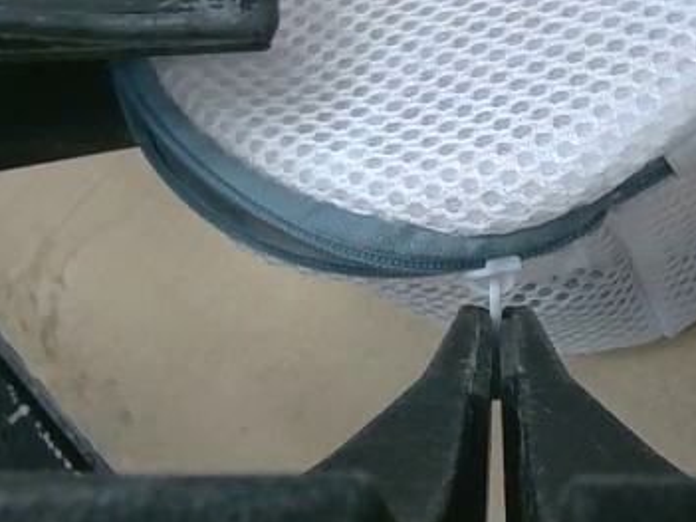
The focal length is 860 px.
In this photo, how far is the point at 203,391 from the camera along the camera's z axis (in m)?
0.344

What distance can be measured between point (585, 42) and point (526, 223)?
0.109 feet

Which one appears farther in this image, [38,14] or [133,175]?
[133,175]

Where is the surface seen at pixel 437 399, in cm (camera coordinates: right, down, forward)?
(1.1, 1.6, 10.0)

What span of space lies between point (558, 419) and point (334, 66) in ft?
0.299

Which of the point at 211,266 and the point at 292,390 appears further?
the point at 211,266

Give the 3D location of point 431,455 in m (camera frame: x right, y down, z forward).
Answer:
(0.008, 0.019, 0.083)

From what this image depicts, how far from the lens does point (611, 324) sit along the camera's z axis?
0.704 feet

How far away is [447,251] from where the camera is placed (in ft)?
0.467

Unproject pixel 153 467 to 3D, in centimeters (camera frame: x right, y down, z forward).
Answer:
(-7.1, 7.8, 34.6)

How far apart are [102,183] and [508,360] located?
344mm

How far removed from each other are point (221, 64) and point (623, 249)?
0.084 meters

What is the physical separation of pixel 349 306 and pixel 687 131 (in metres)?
0.192

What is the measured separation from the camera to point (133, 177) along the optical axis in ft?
1.358

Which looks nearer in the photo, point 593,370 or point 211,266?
point 593,370

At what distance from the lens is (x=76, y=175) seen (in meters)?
0.442

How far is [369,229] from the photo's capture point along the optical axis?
14.7 cm

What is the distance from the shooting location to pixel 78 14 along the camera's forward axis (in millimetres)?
145

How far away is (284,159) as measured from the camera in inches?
6.13

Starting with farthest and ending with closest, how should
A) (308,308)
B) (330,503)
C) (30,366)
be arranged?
(30,366) > (308,308) > (330,503)

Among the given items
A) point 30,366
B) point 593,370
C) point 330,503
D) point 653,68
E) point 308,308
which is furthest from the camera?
point 30,366

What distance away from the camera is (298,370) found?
1.045 ft
